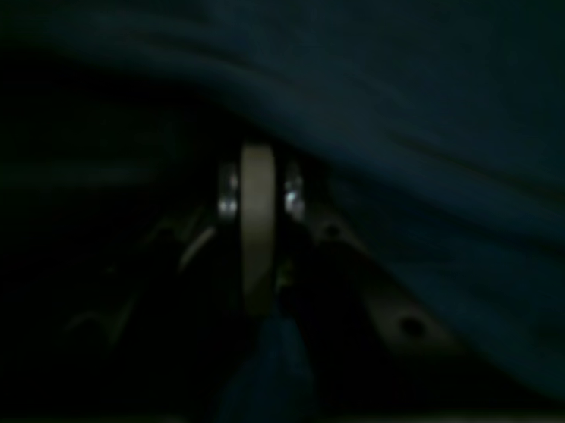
Query: Which is farther out, the surface at (183,244) or the surface at (438,353)?
Result: The surface at (183,244)
Query: Please give distance of the surface at (368,301) from the surface at (175,223). Roughly is fine.
Result: 43 mm
Query: closer one? the surface at (271,238) / the surface at (368,301)
Result: The surface at (368,301)
Query: If you measured from the camera, would the surface at (175,223) or the surface at (417,338) be closer?
Result: The surface at (417,338)
Query: Checking: how far is the surface at (271,238) from the surface at (438,353)? Roughly is fine.
Result: 47 mm
